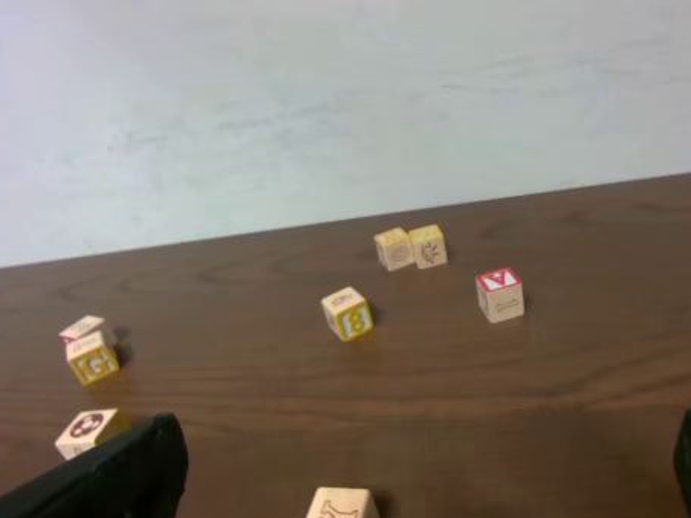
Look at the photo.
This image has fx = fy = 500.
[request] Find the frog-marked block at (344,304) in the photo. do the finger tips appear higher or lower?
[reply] lower
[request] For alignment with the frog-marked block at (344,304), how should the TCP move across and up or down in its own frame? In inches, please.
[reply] left 2.5 inches, down 4.6 inches
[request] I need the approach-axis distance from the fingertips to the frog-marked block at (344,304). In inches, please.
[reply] 11.0 inches
